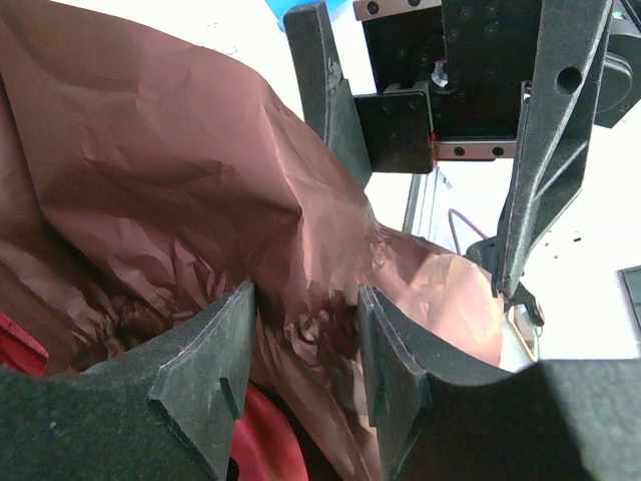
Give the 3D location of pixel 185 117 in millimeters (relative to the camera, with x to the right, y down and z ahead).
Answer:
(-46, -42, 129)

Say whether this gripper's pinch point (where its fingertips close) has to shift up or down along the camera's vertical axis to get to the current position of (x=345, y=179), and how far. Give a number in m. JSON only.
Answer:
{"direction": "up", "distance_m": 0.045}

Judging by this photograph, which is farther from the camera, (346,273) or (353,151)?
(353,151)

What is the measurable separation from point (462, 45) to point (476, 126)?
0.04 m

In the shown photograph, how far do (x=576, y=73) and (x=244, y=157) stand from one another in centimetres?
11.5

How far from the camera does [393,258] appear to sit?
0.17 metres

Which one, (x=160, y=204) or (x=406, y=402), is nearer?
(x=406, y=402)

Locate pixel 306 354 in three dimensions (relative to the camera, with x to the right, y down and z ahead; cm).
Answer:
(-0.6, 3.8, 13.7)

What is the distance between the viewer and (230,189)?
0.14 meters

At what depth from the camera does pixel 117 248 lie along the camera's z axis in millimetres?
159

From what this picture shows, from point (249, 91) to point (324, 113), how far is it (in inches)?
2.37

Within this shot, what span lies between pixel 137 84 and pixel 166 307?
90mm

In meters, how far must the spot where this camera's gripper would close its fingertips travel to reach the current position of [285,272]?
0.02

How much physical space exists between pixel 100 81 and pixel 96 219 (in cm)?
5.6

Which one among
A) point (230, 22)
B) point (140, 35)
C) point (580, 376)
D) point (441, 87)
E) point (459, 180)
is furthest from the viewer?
point (459, 180)

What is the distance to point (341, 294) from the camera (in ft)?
0.47

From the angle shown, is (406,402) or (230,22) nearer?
(406,402)

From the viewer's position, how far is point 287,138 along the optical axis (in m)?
0.14

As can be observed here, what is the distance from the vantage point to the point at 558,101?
13.3cm

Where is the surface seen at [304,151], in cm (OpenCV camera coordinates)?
(-0.7, -3.4, 14.2)

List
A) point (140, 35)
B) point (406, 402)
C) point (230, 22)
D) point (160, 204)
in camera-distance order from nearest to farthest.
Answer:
point (406, 402)
point (140, 35)
point (160, 204)
point (230, 22)

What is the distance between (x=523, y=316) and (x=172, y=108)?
0.97 metres

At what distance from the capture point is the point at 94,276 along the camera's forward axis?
0.17m

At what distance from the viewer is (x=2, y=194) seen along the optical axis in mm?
156

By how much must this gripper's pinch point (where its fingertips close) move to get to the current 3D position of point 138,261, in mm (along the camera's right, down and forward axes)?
(-69, -12, 11)

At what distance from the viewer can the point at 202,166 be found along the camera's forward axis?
13.2cm

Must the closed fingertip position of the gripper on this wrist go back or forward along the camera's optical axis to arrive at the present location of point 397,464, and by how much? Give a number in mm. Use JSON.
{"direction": "back", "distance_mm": 69}
